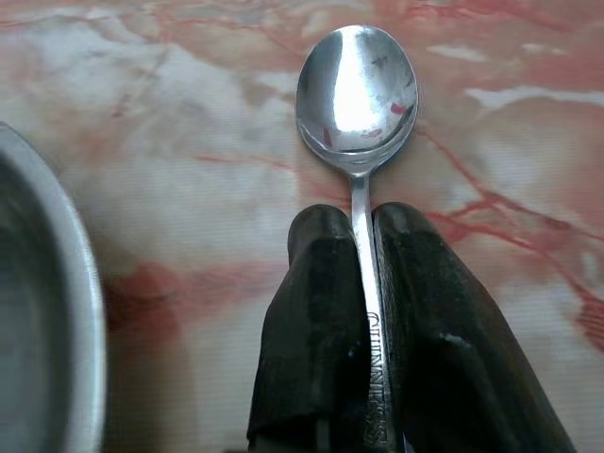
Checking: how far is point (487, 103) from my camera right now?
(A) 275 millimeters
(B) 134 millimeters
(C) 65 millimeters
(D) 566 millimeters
B
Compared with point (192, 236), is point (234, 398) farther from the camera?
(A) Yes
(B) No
B
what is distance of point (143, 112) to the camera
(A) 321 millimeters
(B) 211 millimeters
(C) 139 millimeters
C
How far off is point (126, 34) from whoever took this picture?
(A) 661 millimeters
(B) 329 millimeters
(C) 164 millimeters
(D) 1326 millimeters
C
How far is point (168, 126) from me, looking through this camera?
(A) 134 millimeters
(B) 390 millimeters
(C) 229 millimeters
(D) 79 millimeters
A
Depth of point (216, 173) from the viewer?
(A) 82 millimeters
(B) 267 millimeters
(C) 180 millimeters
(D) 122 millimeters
D
